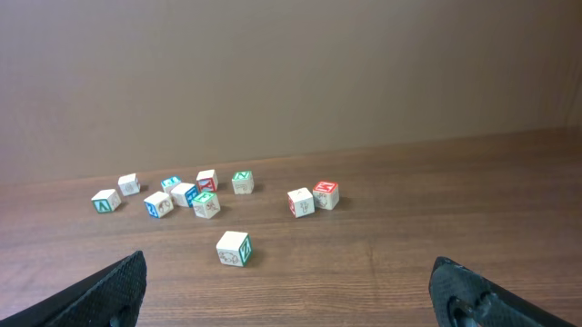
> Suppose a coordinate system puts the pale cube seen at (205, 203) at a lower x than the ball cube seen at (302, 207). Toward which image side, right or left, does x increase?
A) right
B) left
A) right
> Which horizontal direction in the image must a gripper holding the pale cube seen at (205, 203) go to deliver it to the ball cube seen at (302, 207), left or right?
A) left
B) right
B) right
